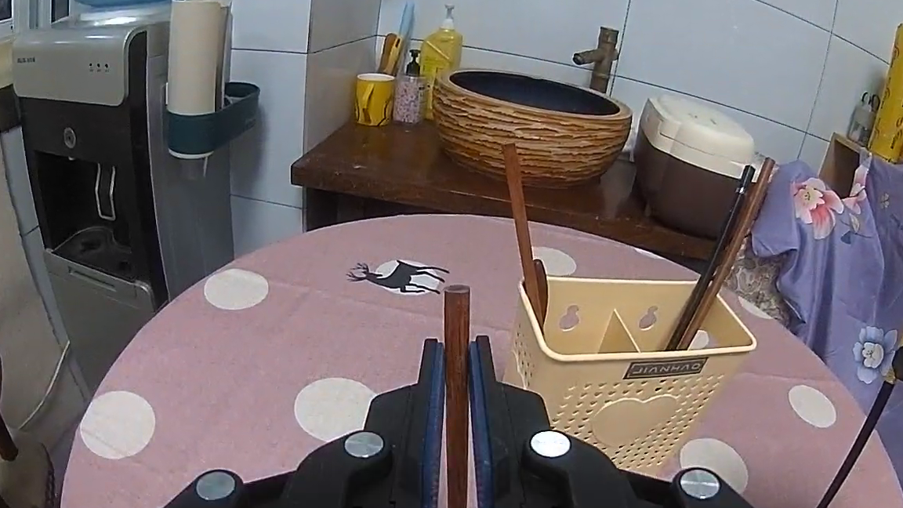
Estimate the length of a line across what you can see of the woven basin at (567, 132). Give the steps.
Actual size ≈ 34.0 cm
Opposite edges: (433, 106), (619, 151)
Size in the image = √((619 - 433)² + (151 - 106)²) = 191 px
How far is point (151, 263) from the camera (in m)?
0.676
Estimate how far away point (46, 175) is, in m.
0.618
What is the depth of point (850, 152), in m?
0.974
